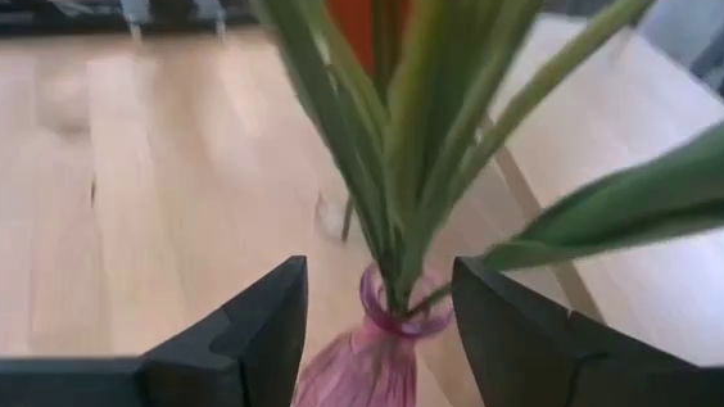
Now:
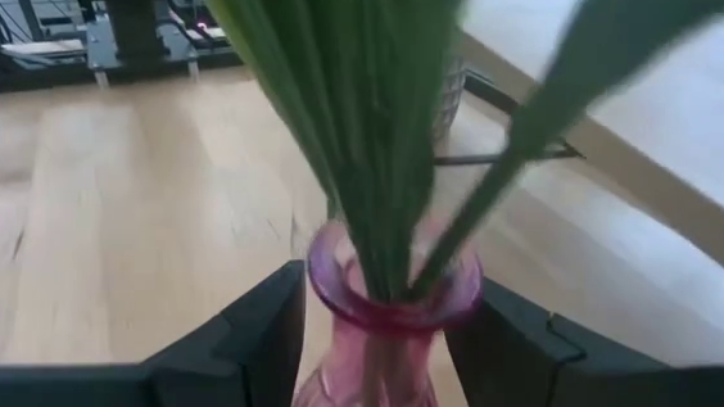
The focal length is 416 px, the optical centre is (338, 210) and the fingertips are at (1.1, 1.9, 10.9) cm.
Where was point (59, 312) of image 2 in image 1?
[138, 257]
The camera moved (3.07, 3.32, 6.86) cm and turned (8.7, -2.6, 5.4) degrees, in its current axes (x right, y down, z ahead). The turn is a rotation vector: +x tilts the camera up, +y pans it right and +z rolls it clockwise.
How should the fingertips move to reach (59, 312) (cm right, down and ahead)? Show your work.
Same point in image 1: (138, 257)
Lens distortion: small
Without the rotation = (138, 257) rotated by (-8.7, 2.6, -5.4) degrees = (163, 339)
Shift in x = 163 − 59 = 104 px
Pixels from centre = 163 − 338 = -175 px
Depth = (focal length × move right − pixels from centre × move ahead) / shift = (416 × 3.07 − (-175) × 6.86) / 104 = (1277.12 − (-1200.5)) / 104 = 2477.62 / 104 = 23.8 cm
Right of the camera ≈ -16.2 cm
Down from the camera ≈ 5.9 cm
From the fingertips = (right, down, depth) − fingertips = (-16.2, 5.9, 23.8) − (1.1, 1.9, 10.9) = (-17.3, 4.0, 12.9) cm
Would closing now pinch that exact spot? no
